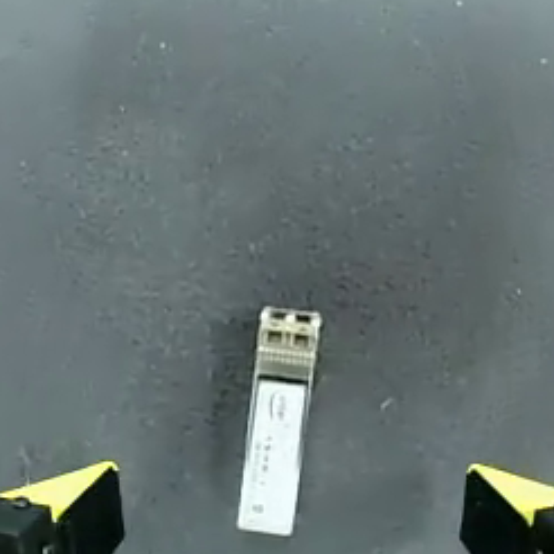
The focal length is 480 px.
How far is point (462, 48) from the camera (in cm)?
12.2
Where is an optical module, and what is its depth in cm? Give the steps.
Position in the image: (273, 426)
Edge pixels: (247, 418), (305, 424)
Size in pixels = sqrt((305 - 247)^2 + (424 - 418)^2) = 58 px
True size: about 1.4 cm
Depth = focal length * true size / size in pixels = 480 * 1.4 / 58 = 11.6 cm
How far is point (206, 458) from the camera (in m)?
0.114
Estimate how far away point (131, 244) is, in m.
0.119
